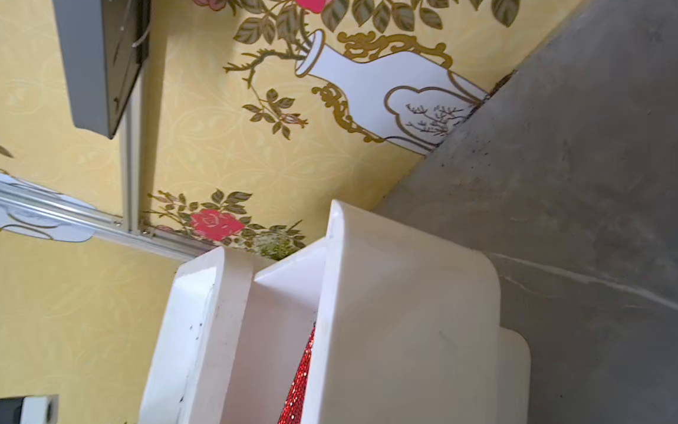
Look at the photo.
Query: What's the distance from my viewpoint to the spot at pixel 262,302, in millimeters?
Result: 257 millimeters
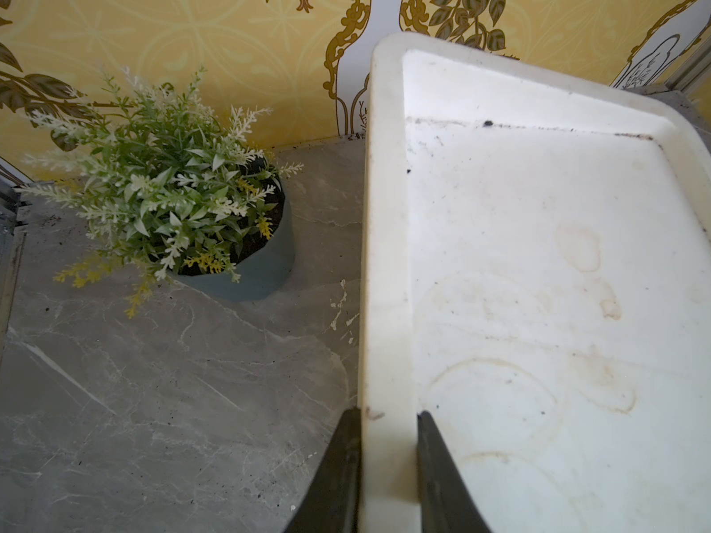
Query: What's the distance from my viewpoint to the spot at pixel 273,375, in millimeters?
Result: 338 millimeters
